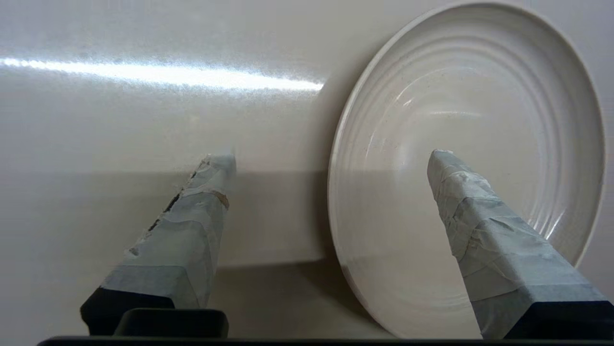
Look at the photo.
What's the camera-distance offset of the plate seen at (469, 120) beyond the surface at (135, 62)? 62 mm.
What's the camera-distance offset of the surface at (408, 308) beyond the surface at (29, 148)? 60 mm.
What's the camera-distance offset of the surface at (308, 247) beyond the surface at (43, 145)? 45 mm.
